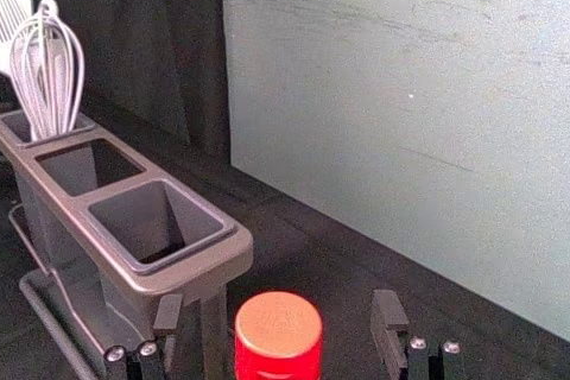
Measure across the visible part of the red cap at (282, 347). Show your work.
Actual size ≈ 2.8 cm
Opposite edges: (235, 347), (322, 347)
Size in pixels = 322 − 235 = 87 px
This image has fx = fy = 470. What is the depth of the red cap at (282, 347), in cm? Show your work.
Distance = focal length × actual size ÷ size in pixels = 470 × 2.8 ÷ 87 = 15.1 cm
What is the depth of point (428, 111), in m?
0.706
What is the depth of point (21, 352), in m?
0.349
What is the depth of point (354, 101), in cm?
80.2
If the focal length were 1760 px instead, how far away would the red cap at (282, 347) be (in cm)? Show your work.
Distance = focal length × actual size ÷ size in pixels = 1760 × 2.8 ÷ 87 = 56.6 cm
